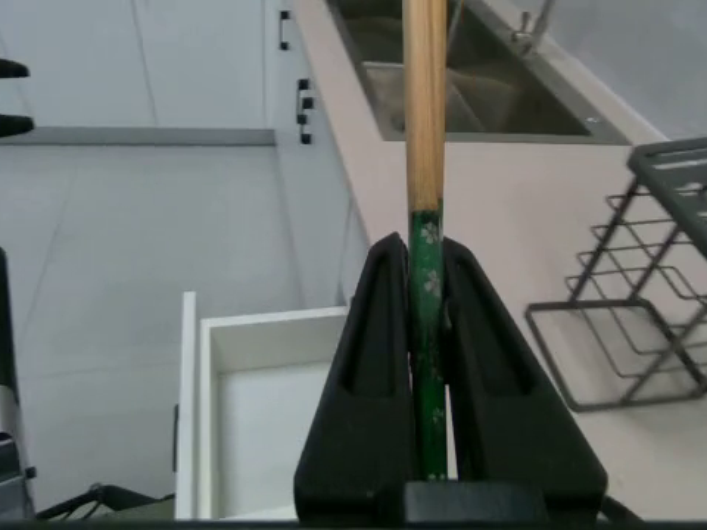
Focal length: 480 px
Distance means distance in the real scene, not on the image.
The distance from the point at [604, 71] to the point at [187, 165] is 145.5 cm.
Between the point at [604, 71] and the point at [125, 359], the one that comes first in depth is the point at [604, 71].
distance from the point at [97, 474] to the point at [231, 348] is roughly 57.3 cm
